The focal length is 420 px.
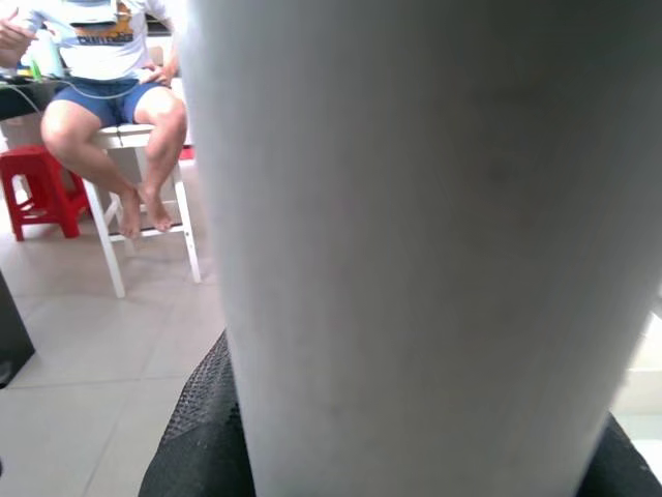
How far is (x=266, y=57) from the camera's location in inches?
1.75

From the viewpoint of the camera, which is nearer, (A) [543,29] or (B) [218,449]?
(A) [543,29]

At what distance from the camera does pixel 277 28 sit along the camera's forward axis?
1.68 inches

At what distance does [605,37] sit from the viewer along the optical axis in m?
0.041

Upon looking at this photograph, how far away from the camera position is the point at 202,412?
0.213 ft

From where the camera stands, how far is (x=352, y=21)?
4.1 cm

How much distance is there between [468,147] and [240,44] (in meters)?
0.027

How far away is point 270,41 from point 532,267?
39mm

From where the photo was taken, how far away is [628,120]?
4.4cm

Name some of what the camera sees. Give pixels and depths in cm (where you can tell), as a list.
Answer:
- red stool (42,186)
- leg (415,238): 4.9 cm
- person (114,62)

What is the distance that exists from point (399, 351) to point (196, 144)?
0.127 feet

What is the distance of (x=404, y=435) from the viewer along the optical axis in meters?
0.061

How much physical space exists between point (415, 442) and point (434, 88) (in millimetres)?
48

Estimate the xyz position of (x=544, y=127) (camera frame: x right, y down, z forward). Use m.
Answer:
(0.022, -0.012, 0.043)

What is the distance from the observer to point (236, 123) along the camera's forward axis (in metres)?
0.049

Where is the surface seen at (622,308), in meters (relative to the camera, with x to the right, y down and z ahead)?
(0.038, 0.008, 0.054)
